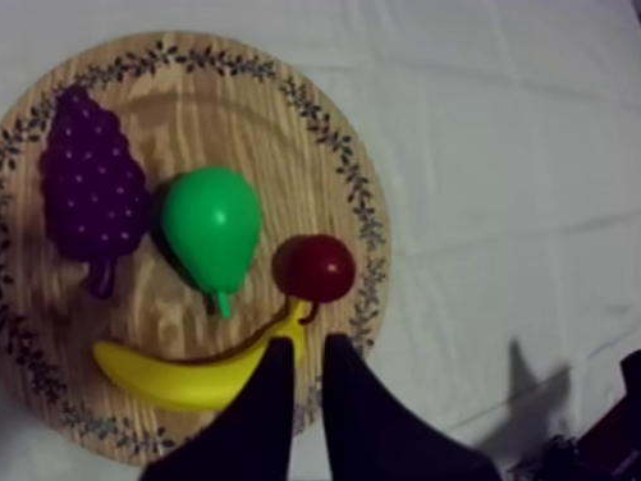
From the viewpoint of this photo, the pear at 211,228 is 0.301 m away.
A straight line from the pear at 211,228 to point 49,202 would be 0.109 m long.
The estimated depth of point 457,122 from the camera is 0.492 m.
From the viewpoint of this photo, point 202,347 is 0.344 m away.
